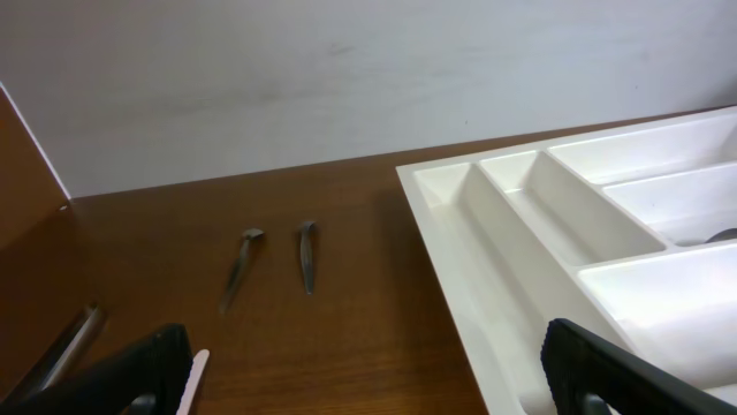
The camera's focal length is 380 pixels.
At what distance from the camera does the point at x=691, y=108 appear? The point at x=691, y=108 is at a depth of 60.2 centimeters.
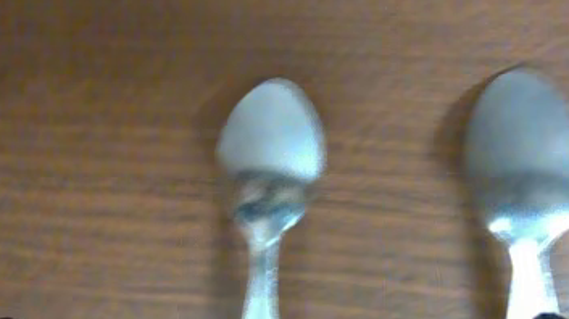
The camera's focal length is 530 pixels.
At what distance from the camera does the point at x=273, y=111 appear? The point at x=273, y=111 is at a depth of 14.7 centimeters.
